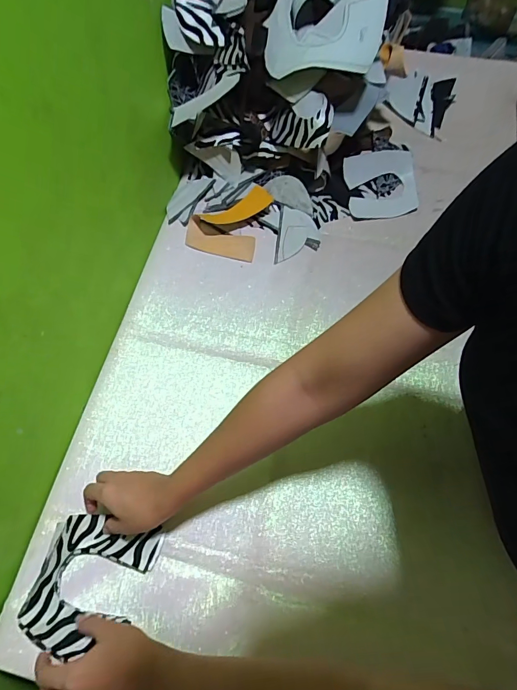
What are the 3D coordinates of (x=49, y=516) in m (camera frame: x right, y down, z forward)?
(-0.272, 0.223, 0.518)

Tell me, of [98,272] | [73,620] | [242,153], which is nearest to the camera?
[73,620]

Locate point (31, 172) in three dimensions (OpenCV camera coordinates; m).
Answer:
(-0.231, -0.177, 0.406)

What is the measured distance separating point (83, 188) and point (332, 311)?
0.38m

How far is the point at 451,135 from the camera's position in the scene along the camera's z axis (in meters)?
0.77

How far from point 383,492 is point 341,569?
0.356ft

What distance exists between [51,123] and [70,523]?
460 mm

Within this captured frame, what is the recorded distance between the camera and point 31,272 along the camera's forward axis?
16.99 inches

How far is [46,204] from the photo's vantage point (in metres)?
0.43

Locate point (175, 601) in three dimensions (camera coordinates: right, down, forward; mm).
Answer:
(-99, 307, 475)

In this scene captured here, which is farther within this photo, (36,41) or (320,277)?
(320,277)

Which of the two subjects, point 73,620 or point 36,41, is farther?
point 73,620

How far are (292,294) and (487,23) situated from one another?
1118 millimetres

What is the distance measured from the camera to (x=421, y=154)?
74.4 centimetres

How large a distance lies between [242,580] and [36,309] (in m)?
0.40

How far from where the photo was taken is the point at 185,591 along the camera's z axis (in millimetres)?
480

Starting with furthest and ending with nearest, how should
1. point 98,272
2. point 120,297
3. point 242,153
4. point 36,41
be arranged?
point 242,153 > point 120,297 > point 98,272 > point 36,41

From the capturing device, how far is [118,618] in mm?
461

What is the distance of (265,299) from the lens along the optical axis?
25.15 inches

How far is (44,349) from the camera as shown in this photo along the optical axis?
1.522ft

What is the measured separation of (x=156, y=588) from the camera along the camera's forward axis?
0.48 meters

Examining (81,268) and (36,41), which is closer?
(36,41)

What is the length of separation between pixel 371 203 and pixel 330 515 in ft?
1.72
